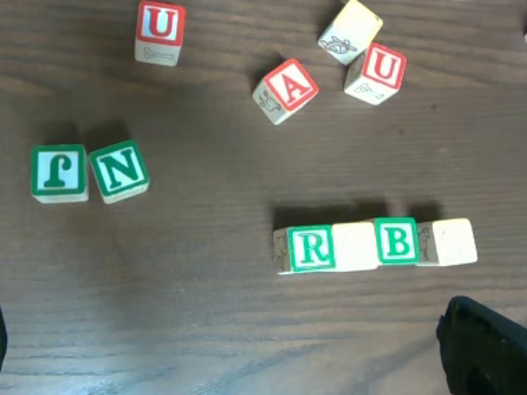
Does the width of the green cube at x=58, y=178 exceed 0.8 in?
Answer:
Yes.
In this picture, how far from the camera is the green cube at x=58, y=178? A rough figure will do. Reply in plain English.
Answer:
The estimated depth of the green cube at x=58, y=178 from the camera is 10 in.
